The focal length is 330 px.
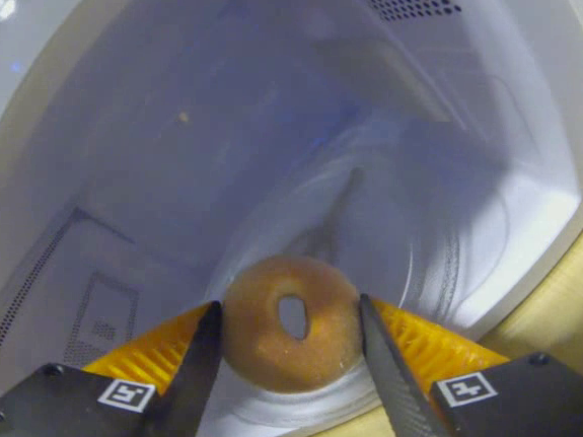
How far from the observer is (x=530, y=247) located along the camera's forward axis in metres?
0.119

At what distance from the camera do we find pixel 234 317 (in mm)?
130

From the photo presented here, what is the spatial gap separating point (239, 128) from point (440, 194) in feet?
0.606

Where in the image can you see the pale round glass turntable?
(392, 243)

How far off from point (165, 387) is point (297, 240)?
17.8cm

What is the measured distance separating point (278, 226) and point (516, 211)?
0.604ft

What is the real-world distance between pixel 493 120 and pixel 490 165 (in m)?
0.047

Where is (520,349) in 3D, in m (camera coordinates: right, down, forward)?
(0.124, 0.089, 0.132)

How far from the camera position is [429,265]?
159mm

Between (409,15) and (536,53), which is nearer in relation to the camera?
(536,53)

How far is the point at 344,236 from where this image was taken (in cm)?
21.7

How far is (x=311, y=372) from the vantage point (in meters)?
0.116

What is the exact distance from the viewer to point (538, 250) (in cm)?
11.5

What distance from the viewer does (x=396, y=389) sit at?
8.8cm

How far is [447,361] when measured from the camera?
0.293ft

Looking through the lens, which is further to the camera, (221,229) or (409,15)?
(221,229)

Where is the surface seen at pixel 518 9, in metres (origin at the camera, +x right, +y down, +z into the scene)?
(0.066, -0.064, 0.056)

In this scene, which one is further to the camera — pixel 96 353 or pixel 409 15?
pixel 96 353
